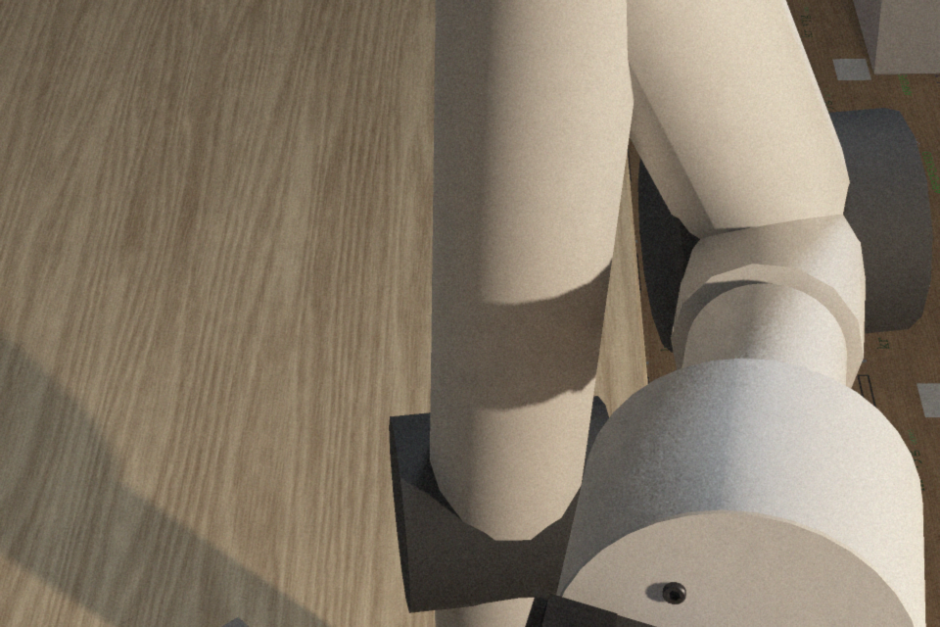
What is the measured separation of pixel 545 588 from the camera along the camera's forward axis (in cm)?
68.3

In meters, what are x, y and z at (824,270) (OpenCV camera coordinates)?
(0.093, -0.011, 0.543)

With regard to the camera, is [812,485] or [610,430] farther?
[610,430]

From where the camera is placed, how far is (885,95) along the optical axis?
2628 millimetres

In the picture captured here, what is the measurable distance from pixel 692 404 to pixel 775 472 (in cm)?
3.3

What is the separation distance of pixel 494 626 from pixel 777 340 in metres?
0.22

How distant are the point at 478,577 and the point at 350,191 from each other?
20.10 inches

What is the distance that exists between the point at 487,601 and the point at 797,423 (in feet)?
0.86

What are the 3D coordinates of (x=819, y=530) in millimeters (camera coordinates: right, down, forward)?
(70, 43, 415)

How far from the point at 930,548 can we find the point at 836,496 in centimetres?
157.2

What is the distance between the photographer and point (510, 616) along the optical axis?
0.70m

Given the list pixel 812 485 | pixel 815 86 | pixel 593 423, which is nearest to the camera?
pixel 812 485

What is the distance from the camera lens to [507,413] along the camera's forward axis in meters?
0.60

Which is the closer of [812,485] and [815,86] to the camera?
[812,485]

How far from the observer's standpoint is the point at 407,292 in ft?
3.53

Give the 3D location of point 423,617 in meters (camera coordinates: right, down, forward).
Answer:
(-0.020, 0.129, 0.881)

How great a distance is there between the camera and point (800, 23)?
9.149 ft

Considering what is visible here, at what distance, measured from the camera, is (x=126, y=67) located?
127.6cm

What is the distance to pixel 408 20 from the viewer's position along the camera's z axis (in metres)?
1.32

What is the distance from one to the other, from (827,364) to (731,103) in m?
0.07

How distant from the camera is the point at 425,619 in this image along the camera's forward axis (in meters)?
0.88

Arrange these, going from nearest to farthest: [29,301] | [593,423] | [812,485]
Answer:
[812,485]
[593,423]
[29,301]
